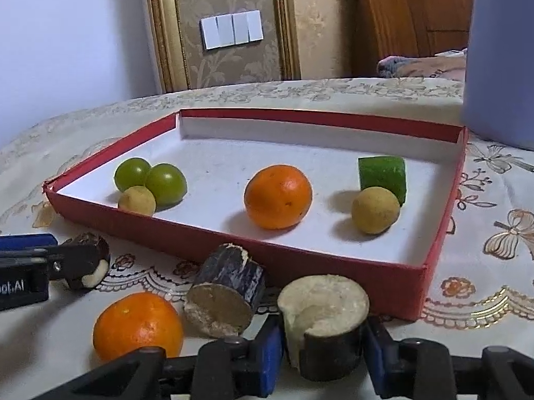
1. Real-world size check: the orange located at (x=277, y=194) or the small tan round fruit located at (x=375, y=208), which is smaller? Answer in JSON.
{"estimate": "small tan round fruit"}
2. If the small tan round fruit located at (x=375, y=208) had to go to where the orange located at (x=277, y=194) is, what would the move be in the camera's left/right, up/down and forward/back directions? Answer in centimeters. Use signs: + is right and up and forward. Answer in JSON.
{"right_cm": -5.8, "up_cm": 0.9, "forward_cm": 0.3}
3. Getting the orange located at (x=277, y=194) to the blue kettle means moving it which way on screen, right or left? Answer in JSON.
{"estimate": "right"}
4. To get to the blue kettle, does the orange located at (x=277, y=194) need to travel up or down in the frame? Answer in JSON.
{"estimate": "up"}
